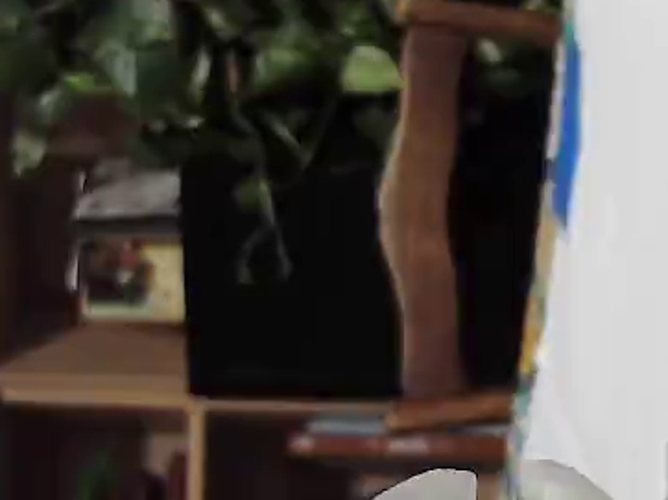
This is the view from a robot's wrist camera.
- the surface at column 277, row 200 camera range (m): 1.094
- the surface at column 98, row 380 camera range (m): 1.410
- the surface at column 441, row 211 camera range (m): 0.855
